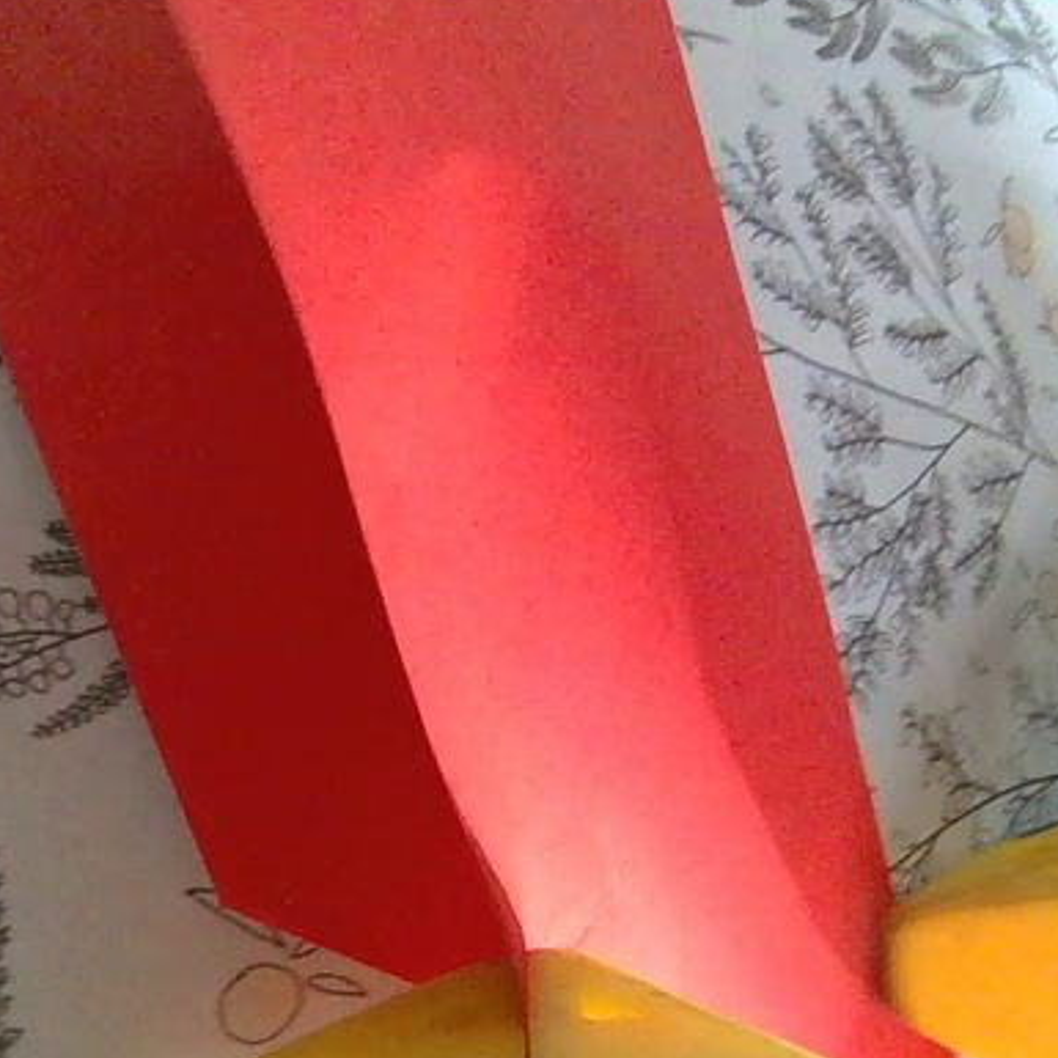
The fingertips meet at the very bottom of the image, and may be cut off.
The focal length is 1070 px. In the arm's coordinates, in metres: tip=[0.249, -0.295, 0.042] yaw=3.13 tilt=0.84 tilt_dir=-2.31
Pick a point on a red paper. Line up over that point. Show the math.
Red paper: pixel (465, 144)
Where the gripper would land: (416, 979)
Gap right in the picture ≈ 0.005 m
Gap up in the picture ≈ 0.093 m
Picture right, in the arm's axes = (cos(yaw), sin(yaw)) = (cos(3.13), sin(3.13)) = (-1.000, 0.012)
Picture up, in the arm's axes = (-sin(yaw), cos(yaw)) = (-0.012, -1.000)
Move = gap right * picture right + gap up * picture up = 0.005 * (-1.000, 0.012) + 0.093 * (-0.012, -1.000) = (-0.006, -0.093) m
Target = tip + move = (0.249, -0.295) + (-0.006, -0.093) = (0.243, -0.388) m
Distance to move = sqrt((-0.006)^2 + (-0.093)^2) = 0.093 m
Already lined up (within 0.02 m)? 0.093 >= 0.02, so no
